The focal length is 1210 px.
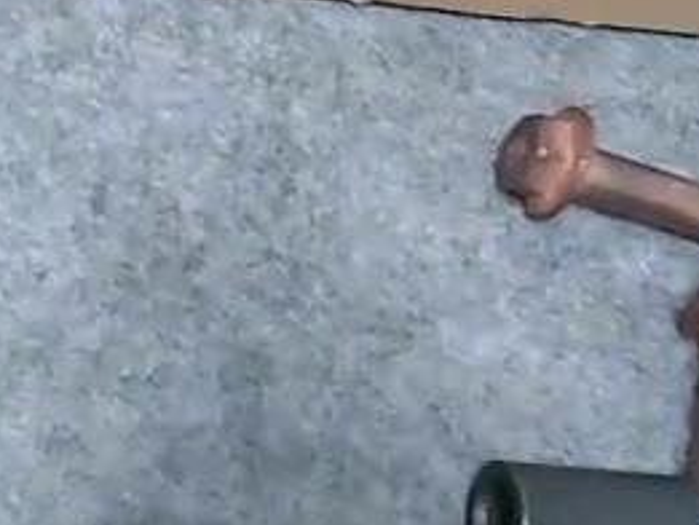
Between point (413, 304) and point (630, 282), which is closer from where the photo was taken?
point (413, 304)

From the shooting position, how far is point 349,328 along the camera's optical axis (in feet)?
0.680

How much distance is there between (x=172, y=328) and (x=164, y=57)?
5.5 centimetres

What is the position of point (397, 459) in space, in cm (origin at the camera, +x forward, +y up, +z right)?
(19.9, -3.2, 0.8)

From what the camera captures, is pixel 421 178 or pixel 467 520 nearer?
pixel 467 520

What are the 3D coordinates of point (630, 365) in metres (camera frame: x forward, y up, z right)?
(0.226, -0.019, 0.050)

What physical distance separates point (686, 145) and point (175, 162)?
0.109m

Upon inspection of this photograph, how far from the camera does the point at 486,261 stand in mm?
226

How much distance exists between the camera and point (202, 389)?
0.627ft

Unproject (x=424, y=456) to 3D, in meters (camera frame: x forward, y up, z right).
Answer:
(0.201, -0.032, 0.012)

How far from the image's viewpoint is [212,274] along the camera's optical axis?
202mm

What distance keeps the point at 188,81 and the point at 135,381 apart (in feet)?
0.202

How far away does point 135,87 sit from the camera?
0.216 metres

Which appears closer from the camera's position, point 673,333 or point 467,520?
point 467,520

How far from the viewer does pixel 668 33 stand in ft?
0.904

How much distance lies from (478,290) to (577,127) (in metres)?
0.033

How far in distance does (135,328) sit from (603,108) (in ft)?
0.375

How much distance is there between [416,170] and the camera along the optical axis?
231 millimetres

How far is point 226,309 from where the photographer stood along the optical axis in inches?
7.87

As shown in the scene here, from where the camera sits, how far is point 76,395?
0.598ft
